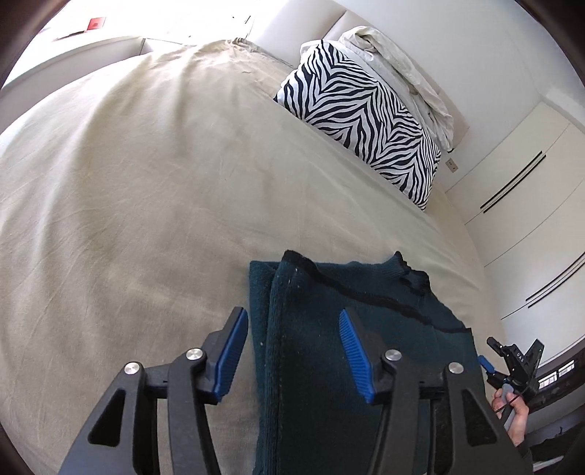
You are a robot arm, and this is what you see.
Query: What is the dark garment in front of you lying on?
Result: It is lying on the beige cover of the bed.
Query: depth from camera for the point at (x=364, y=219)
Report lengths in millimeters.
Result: 345 mm.
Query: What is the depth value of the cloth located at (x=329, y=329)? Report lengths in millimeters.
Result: 185 mm.
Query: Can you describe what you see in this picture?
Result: A dark teal garment is spread out on a bed with a beige cover, with a zebra-striped pillow farther back and black grippers reaching in from the lower edge.
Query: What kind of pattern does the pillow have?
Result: Black and white zebra stripes
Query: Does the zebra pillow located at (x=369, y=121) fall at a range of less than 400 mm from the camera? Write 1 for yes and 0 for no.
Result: 0
